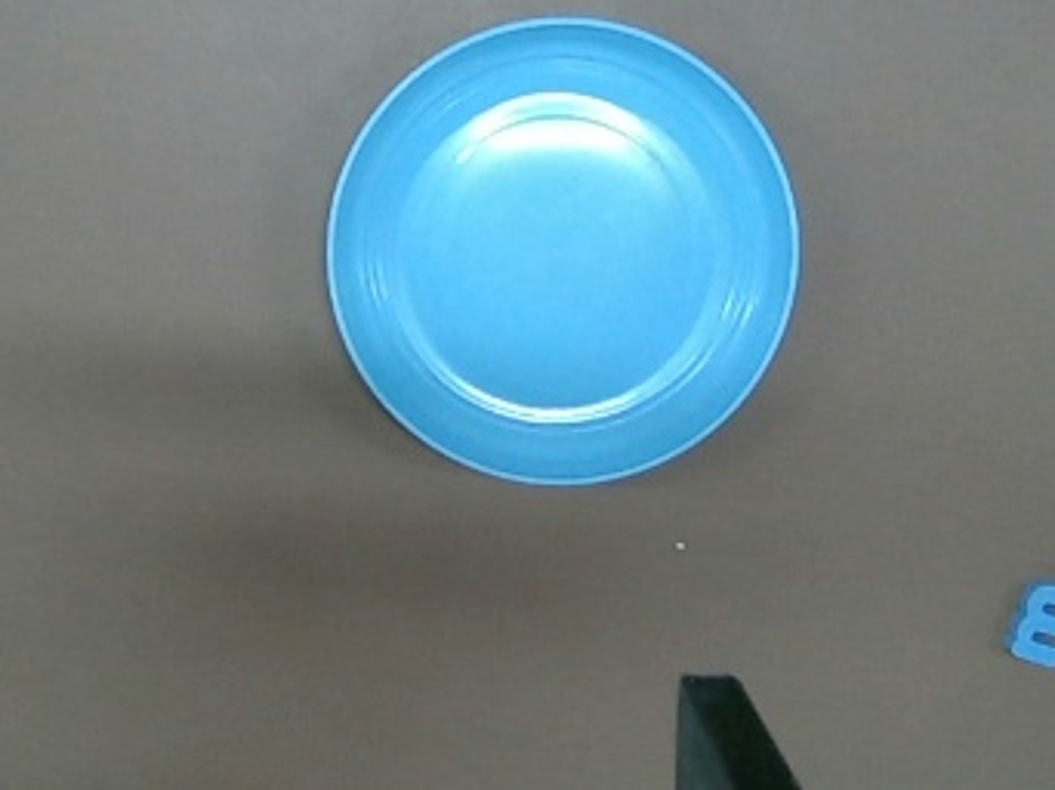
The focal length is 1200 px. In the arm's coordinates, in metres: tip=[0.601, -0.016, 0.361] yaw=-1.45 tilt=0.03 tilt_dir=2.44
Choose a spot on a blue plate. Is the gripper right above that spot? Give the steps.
Blue plate: at (562, 236)
Going straight down, the gripper lands at: (398, 307)
Offset right in the picture ~ 0.072 m
Offset up in the picture ~ 0.030 m
Picture right, in the arm's axes = (cos(yaw), sin(yaw)) = (cos(-1.45), sin(-1.45)) = (0.121, -0.993)
Picture up, in the arm's axes = (-sin(yaw), cos(yaw)) = (0.993, 0.121)
Move = offset right * picture right + offset up * picture up = 0.072 * (0.121, -0.993) + 0.030 * (0.993, 0.121) = (0.039, -0.068) m
Target = tip + move = (0.601, -0.016) + (0.039, -0.068) = (0.640, -0.084) m
Length of the move = sqrt(0.039**2 + (-0.068)**2) = 0.078 m
Lined up (within 0.02 m)? 0.078 >= 0.02, so no
